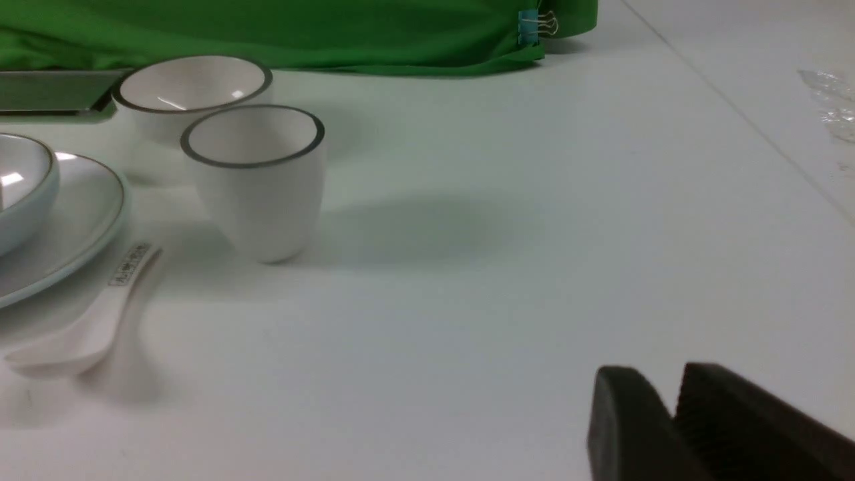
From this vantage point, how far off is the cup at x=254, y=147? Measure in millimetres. The cup at x=254, y=147 sits about 377mm away.
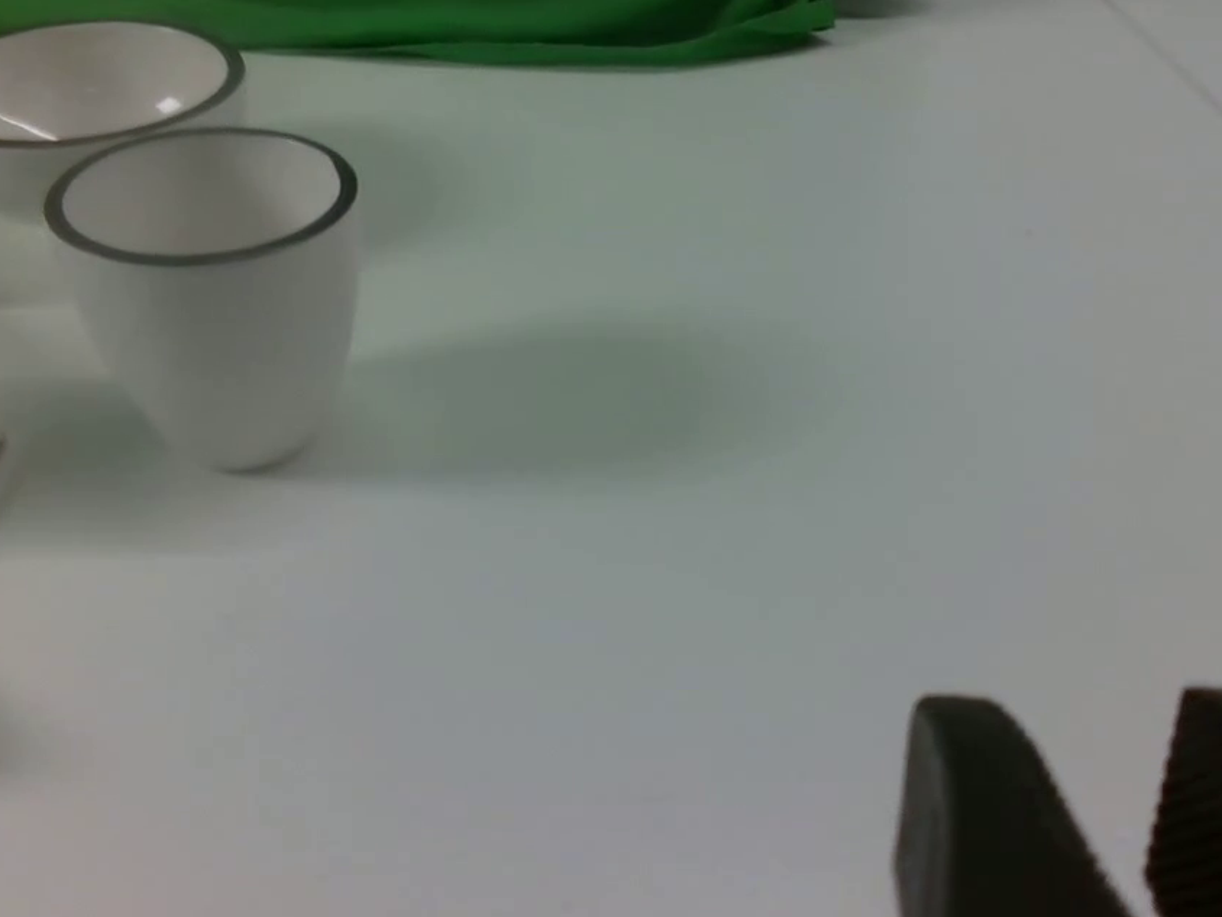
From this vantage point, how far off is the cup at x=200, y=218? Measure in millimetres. The cup at x=200, y=218 sits about 376mm away.
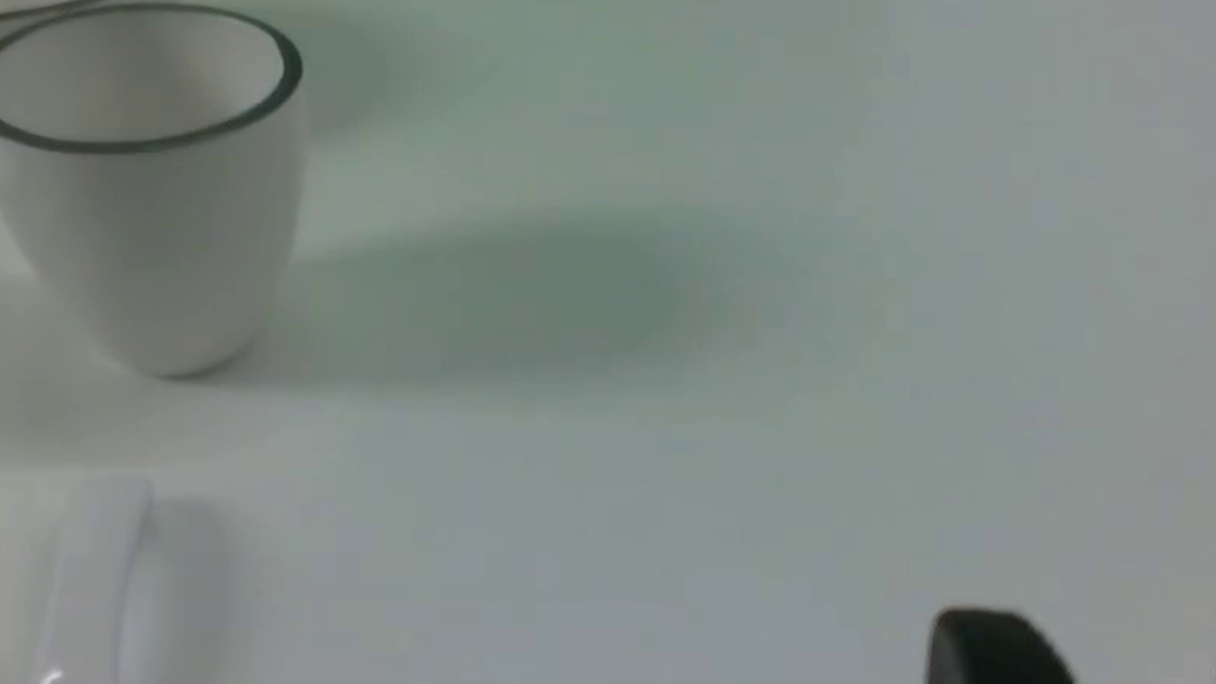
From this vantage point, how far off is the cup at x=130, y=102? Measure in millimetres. The cup at x=130, y=102 sits about 374mm away.
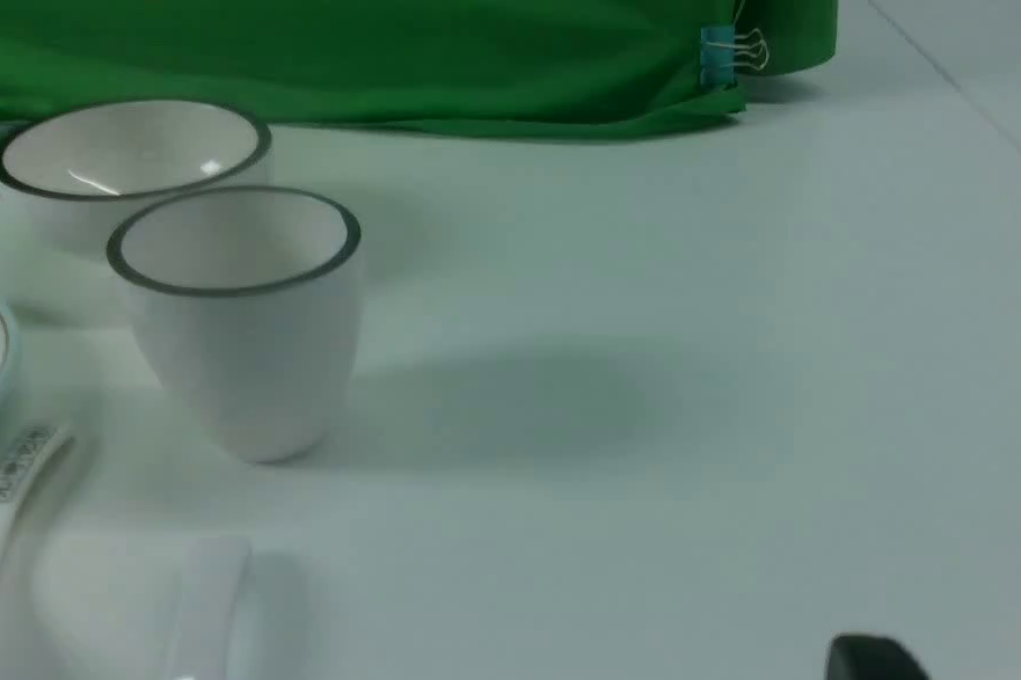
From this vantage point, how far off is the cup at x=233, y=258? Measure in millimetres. The cup at x=233, y=258 sits about 374mm away.
